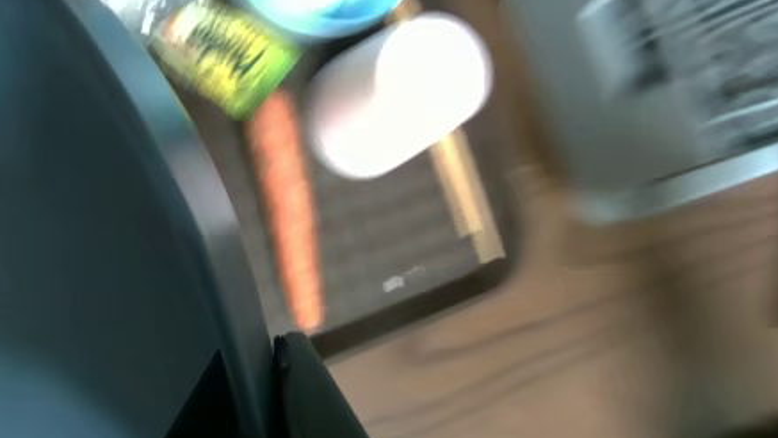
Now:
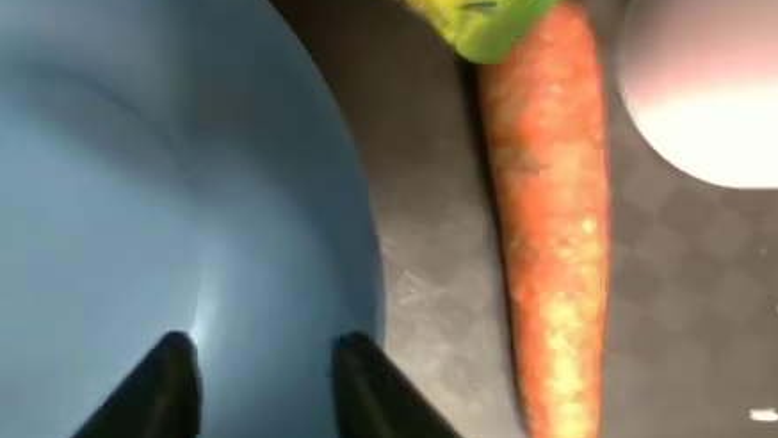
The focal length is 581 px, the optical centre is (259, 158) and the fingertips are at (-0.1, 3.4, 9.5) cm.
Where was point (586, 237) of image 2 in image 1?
[297, 193]
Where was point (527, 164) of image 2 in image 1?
[268, 161]
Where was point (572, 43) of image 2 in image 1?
[280, 106]
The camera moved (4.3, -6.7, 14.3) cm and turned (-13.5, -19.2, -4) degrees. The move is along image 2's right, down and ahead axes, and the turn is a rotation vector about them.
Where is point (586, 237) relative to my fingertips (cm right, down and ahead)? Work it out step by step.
Match in image 1: (297, 193)
Lens distortion: small
Without the rotation = (297, 193) rotated by (13.5, 19.2, 4) degrees = (510, 61)
Shift in y = 61 - 237 = -176 px
Pixels from centre = 61 - 158 = -97 px
Depth = (focal length * move down - pixels from centre * move ahead) / shift = (581 * (-6.7) - (-97) * 14.3) / (-176) = (-3892.7 - (-1387.1)) / (-176) = -2505.6 / (-176) = 14.2 cm
Right of the camera = (x - centre x) * depth / focal length = (586 - 259) * 14.2 / 581 = 8.0 cm
Down from the camera = (y - centre y) * depth / focal length = (237 - 158) * 14.2 / 581 = 1.9 cm
From the fingertips = (right, down, depth) - fingertips = (8.0, 1.9, 14.2) - (-0.1, 3.4, 9.5) = (8.1, -1.5, 4.7) cm
If I closed now, would that point be between the fingertips? no
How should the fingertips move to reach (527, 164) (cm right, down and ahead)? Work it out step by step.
Match in image 1: (268, 161)
Lens distortion: small
Without the rotation = (268, 161) rotated by (13.5, 19.2, 4) degrees = (480, 24)
Shift in y = 24 - 164 = -140 px
Pixels from centre = 24 - 158 = -134 px
Depth = (focal length * move down - pixels from centre * move ahead) / shift = (581 * (-6.7) - (-134) * 14.3) / (-140) = (-3892.7 - (-1916.2)) / (-140) = -1976.5 / (-140) = 14.1 cm
Right of the camera = (x - centre x) * depth / focal length = (527 - 259) * 14.1 / 581 = 6.5 cm
Down from the camera = (y - centre y) * depth / focal length = (164 - 158) * 14.1 / 581 = 0.1 cm
From the fingertips = (right, down, depth) - fingertips = (6.5, 0.1, 14.1) - (-0.1, 3.4, 9.5) = (6.6, -3.3, 4.6) cm
If I closed now, would that point be between the fingertips? no
